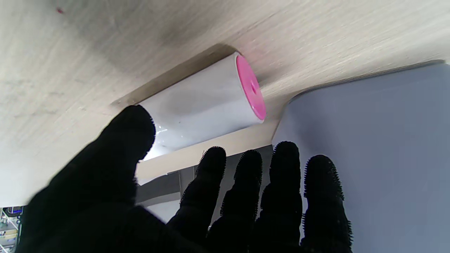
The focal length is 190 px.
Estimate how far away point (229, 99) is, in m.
0.100
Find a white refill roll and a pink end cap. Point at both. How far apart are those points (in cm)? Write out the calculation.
White refill roll: pixel (210, 105), depth: about 10.4 cm
Pink end cap: pixel (260, 110), depth: about 11.7 cm
Offset across the image: about 3.0 cm
Depth offset = 11.7 - 10.4 = 1.3 cm
Distance = sqrt(offset across the image^2 + depth offset^2) = sqrt(3.0^2 + 1.3^2) = 3.3 cm
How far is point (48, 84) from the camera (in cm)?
11.4
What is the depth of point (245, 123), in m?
0.109
